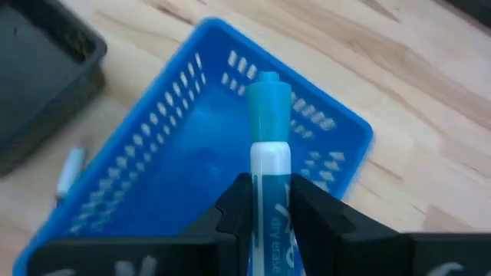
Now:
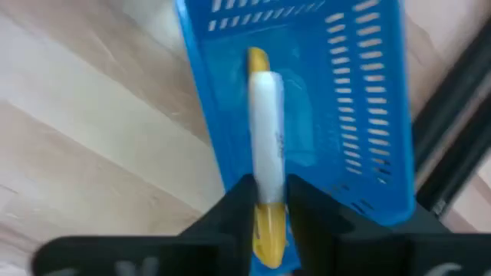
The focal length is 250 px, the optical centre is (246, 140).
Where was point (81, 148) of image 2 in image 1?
out of view
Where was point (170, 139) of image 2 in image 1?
out of view
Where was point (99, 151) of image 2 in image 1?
out of view
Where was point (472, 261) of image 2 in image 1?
on the gripper
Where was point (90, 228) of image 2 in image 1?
out of view
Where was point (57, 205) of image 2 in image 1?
out of view
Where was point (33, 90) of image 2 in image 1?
out of view
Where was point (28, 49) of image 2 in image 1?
out of view
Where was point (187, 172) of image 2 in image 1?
out of view
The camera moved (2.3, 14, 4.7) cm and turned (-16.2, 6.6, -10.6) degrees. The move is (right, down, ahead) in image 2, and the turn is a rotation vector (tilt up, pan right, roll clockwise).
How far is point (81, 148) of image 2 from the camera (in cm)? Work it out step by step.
Match in image 1: out of view, so can't triangulate
Depth ≈ 15.5 cm
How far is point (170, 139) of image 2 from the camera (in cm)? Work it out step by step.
Match in image 1: out of view, so can't triangulate
Depth ≈ 16.9 cm
